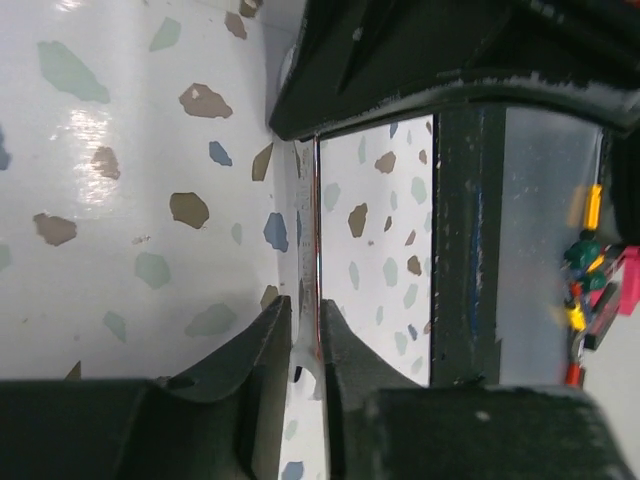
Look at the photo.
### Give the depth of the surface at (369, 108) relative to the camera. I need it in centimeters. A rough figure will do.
The depth is 12 centimeters.

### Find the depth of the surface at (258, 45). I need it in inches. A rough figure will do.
6 inches from the camera.

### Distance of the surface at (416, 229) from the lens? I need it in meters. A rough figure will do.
Looks like 0.26 meters.

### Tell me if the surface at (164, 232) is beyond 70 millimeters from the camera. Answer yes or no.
yes

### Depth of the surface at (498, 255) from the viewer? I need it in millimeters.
It's roughly 354 millimeters from the lens.

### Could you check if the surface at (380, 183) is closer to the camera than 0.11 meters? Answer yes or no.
no

